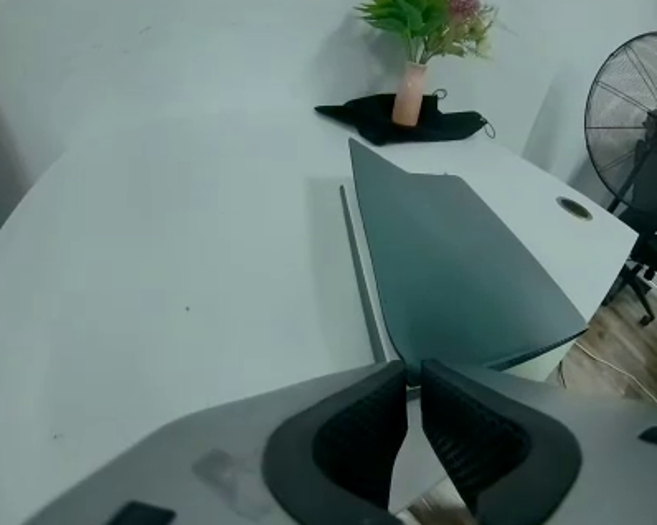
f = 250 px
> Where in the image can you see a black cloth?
(380, 121)
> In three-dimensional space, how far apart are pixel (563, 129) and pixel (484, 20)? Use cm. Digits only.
106.7
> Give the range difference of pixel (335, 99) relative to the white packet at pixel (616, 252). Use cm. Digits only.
Not in view
